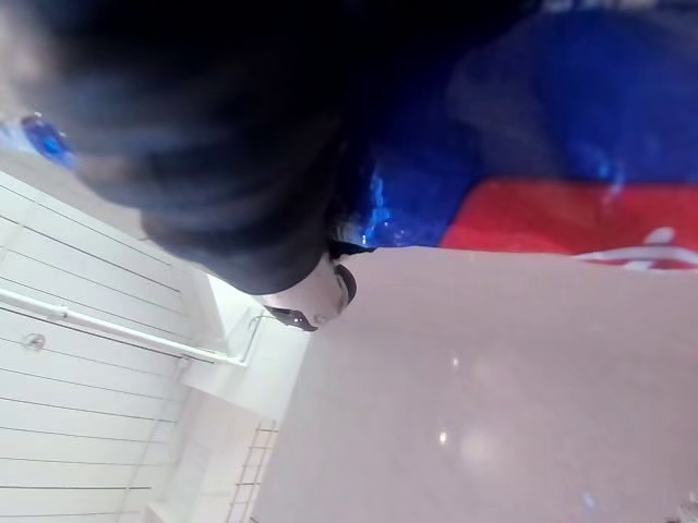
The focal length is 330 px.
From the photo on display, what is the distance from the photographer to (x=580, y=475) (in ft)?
3.281

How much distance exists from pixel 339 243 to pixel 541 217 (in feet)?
0.193

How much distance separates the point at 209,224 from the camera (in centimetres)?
7.4

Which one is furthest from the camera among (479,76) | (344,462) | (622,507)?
(344,462)

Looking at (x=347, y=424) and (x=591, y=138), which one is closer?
(x=591, y=138)

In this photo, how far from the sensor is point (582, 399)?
1.056m

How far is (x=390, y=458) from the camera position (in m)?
1.219

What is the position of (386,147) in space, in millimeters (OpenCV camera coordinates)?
(11, -29, 77)

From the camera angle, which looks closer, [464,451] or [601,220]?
[601,220]

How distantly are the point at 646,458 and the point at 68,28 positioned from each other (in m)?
1.433

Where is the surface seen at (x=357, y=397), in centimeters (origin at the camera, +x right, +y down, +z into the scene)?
(6.9, 51.2, 134.2)

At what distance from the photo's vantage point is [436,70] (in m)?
0.064

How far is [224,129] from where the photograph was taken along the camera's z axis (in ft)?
0.188

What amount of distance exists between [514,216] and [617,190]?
0.025 metres

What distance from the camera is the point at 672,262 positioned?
8.3cm

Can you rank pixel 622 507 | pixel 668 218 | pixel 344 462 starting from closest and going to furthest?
pixel 668 218, pixel 622 507, pixel 344 462

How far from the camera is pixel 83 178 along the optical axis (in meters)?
0.065

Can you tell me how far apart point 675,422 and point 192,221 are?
4.677ft

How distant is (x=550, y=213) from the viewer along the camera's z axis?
3.67 inches

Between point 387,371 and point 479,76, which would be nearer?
point 479,76

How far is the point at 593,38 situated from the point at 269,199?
71 millimetres

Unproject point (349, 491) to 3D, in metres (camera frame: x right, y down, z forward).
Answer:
(0.035, 0.832, 1.237)

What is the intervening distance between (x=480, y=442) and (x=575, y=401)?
13.12 inches
